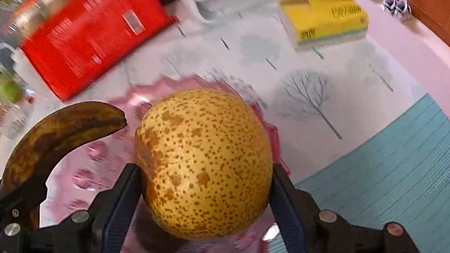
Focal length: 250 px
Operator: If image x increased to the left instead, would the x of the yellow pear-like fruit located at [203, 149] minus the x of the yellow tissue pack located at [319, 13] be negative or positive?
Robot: positive
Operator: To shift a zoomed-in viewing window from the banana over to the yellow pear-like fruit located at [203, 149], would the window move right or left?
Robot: right
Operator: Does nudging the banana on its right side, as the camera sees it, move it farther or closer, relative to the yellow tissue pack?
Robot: farther
